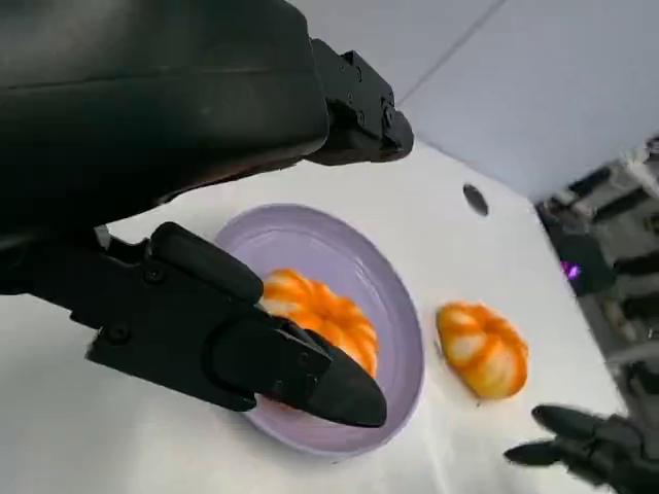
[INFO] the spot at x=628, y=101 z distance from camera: 0.551 metres
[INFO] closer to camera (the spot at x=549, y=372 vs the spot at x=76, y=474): The spot at x=76, y=474
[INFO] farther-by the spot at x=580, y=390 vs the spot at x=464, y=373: 0.127 metres
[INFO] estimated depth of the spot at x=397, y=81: 0.509 metres
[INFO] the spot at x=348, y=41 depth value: 0.462 metres
